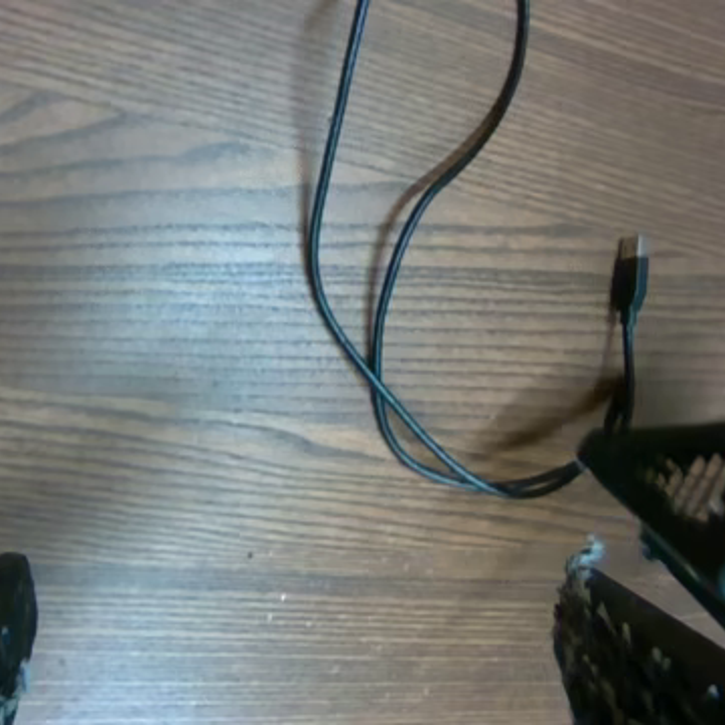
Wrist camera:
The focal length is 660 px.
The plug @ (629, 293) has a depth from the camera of 0.357 m.
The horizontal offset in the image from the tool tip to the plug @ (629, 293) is 0.177 m to the right.
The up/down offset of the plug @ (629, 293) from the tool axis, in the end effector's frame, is 0.050 m down.
